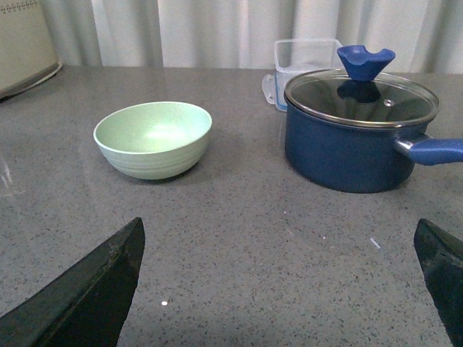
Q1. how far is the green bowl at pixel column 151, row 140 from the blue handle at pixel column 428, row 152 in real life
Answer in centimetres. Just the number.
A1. 32.5

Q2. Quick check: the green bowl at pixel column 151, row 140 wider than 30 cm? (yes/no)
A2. no

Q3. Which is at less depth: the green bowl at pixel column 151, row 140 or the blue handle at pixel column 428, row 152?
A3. blue handle

